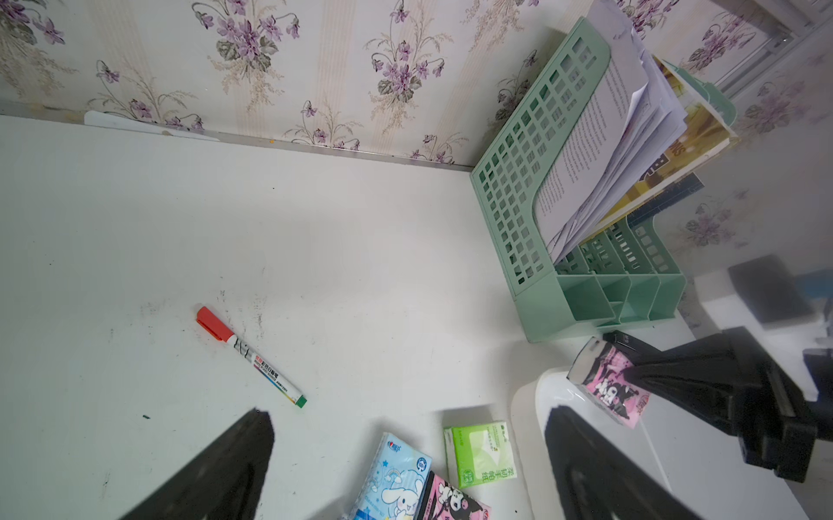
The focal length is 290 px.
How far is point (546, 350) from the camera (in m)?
0.452
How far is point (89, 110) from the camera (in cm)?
38.7
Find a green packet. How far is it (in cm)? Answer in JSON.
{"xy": [478, 448], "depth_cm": 32.2}
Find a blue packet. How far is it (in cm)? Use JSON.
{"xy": [391, 492], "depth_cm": 27.5}
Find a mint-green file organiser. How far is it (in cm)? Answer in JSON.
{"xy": [617, 282], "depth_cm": 47.3}
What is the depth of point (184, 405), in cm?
27.1
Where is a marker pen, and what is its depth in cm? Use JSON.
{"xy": [209, 322], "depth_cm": 30.3}
